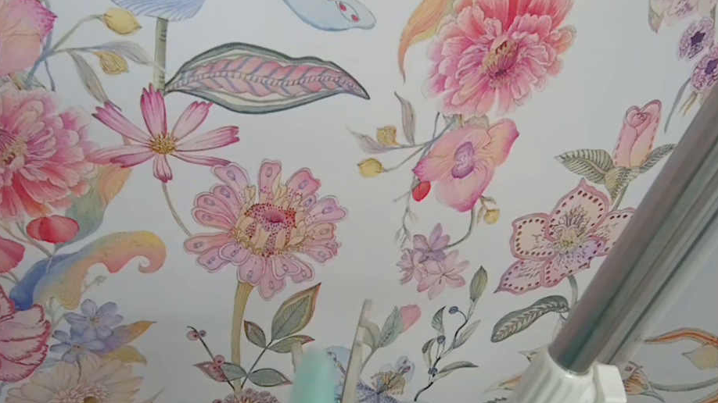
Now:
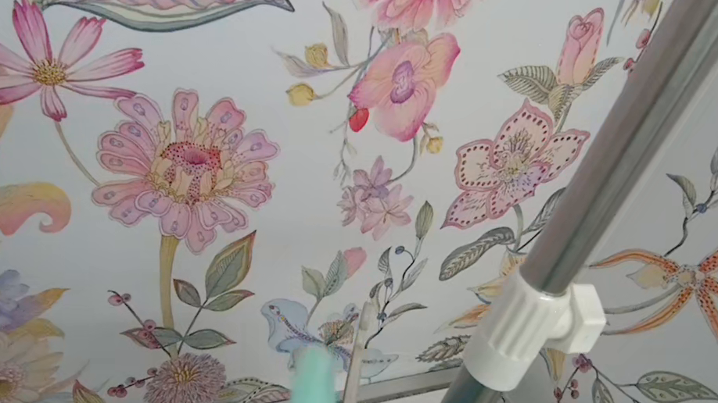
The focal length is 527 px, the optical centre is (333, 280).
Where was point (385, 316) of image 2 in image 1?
[436, 371]
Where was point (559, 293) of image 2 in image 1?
[583, 368]
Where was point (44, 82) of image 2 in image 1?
[157, 151]
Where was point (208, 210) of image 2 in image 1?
[280, 262]
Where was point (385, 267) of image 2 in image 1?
[439, 325]
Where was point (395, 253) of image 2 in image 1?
[448, 312]
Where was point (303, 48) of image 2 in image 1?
[375, 129]
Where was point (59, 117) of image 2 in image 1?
[166, 179]
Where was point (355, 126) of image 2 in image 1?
[417, 197]
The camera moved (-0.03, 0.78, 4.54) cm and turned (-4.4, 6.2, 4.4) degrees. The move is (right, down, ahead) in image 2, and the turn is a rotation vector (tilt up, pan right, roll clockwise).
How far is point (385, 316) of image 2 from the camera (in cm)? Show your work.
In image 1: (436, 371)
Lens distortion: small
Without the rotation = (436, 371) rotated by (4.4, -6.2, -4.4) degrees = (382, 323)
Disparity in y = 323 - 316 = 7 px, too small to triangulate
Depth by eye: about 67.5 cm
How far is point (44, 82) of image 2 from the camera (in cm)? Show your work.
In image 1: (157, 151)
Lens distortion: small, but non-square pixels can throw off triangulation
Depth by eye: about 35.1 cm
